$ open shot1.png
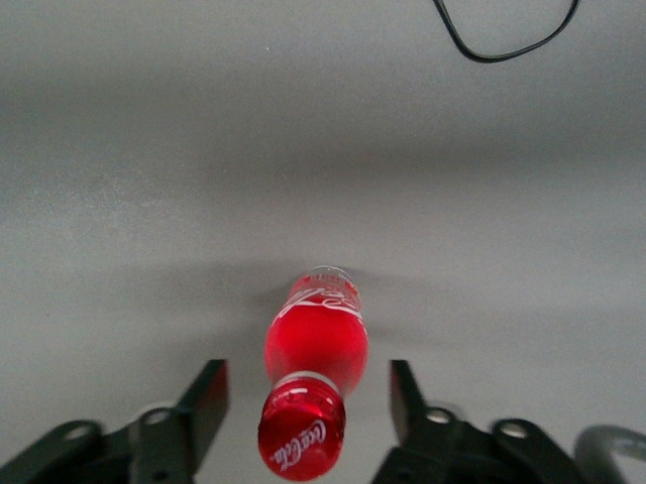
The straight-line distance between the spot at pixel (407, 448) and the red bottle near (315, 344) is 7.3 centimeters.
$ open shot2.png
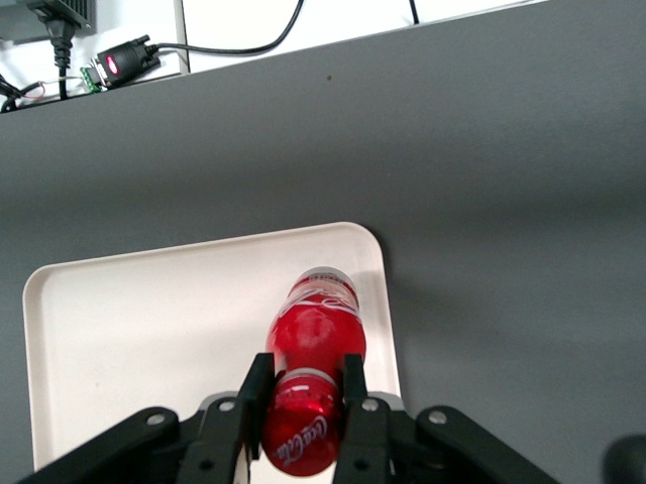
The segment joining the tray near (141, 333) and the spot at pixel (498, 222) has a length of 35.3 centimeters.
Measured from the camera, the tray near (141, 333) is 38.5 centimeters away.
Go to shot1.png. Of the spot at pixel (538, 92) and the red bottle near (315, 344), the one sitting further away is the spot at pixel (538, 92).
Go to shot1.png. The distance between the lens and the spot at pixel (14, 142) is 28.8 centimeters.
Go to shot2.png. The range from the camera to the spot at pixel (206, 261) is 37.7 centimeters.
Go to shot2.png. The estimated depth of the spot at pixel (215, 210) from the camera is 37.7 centimeters.
